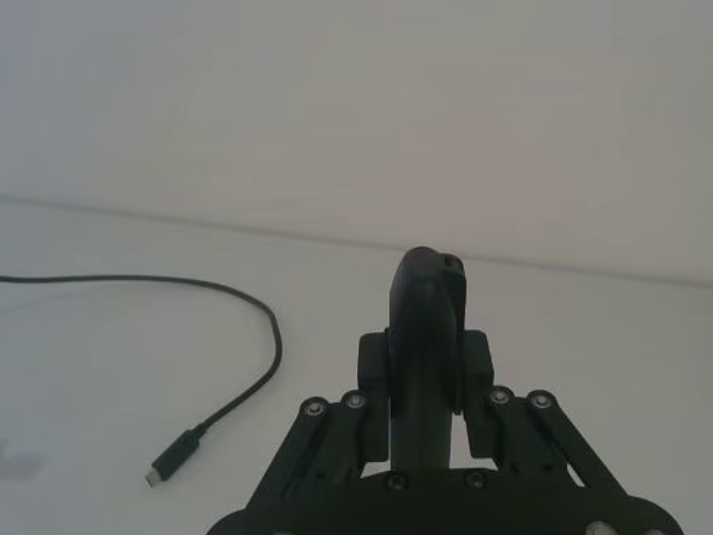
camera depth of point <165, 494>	30.0 centimeters
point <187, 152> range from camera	62.1 centimeters
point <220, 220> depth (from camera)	64.9 centimeters
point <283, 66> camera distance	53.8 centimeters
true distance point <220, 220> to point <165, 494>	39.1 centimeters
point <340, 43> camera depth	51.0 centimeters
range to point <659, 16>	42.0 centimeters
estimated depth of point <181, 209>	65.9 centimeters
